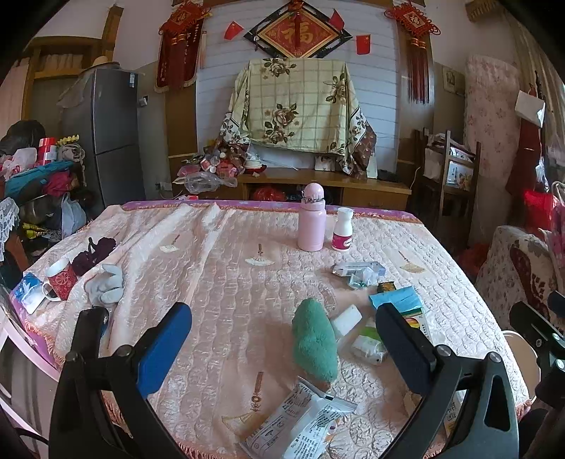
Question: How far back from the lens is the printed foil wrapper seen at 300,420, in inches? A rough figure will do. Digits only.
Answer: 7

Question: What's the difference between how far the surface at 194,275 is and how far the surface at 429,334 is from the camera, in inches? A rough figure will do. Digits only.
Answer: 8

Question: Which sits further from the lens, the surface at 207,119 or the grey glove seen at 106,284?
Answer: surface at 207,119

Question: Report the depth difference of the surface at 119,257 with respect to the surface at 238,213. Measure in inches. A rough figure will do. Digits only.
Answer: -12

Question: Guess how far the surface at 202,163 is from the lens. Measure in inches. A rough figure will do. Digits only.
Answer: 60

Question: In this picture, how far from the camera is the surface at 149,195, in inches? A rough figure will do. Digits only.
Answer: 78

